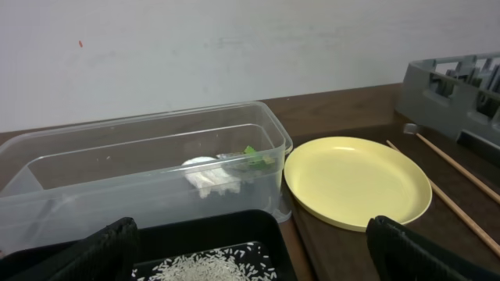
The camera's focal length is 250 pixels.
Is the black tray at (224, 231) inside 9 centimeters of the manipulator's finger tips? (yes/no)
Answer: No.
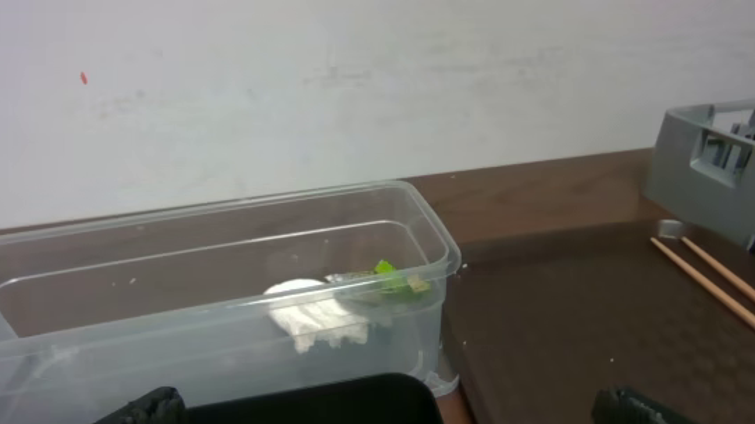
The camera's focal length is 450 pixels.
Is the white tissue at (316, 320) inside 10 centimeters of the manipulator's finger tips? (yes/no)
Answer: No.
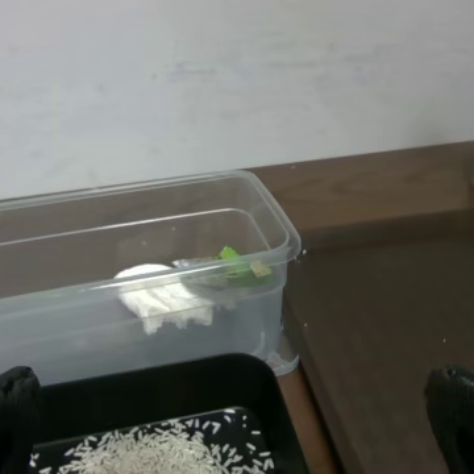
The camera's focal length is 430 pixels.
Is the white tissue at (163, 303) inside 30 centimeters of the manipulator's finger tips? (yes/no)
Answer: Yes.
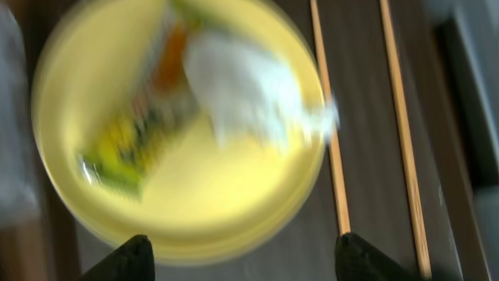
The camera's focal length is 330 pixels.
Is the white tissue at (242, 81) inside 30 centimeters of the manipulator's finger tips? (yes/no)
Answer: Yes.
